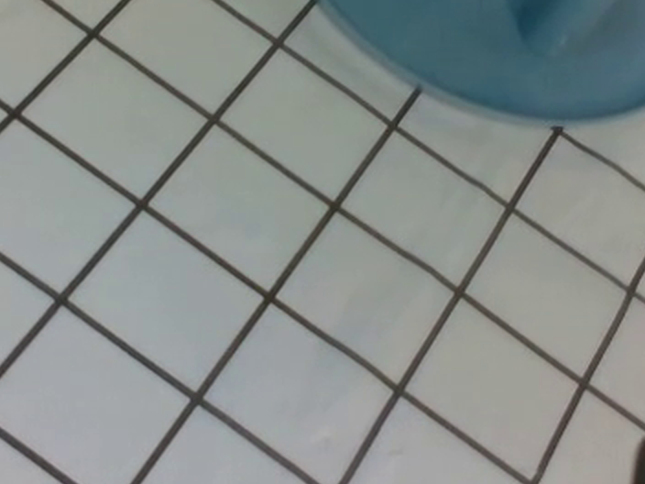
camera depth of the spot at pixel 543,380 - 0.36m
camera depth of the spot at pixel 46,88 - 0.35m
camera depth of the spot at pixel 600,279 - 0.38m
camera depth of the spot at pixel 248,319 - 0.34m
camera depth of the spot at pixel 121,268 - 0.33m
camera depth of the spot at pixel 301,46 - 0.38m
